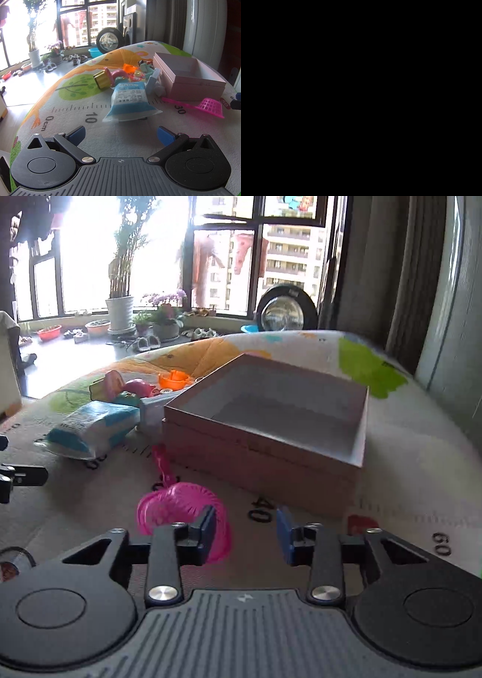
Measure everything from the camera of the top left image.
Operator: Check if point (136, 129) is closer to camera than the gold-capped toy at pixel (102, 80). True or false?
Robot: True.
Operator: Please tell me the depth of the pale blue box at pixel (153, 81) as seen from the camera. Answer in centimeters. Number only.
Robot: 25.6
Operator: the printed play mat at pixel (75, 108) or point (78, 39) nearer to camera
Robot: printed play mat at pixel (75, 108)
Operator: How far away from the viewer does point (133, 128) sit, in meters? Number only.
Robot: 0.201
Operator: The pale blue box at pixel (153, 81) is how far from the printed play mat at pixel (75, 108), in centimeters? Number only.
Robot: 19.0
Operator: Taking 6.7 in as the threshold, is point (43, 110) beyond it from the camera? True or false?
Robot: True.
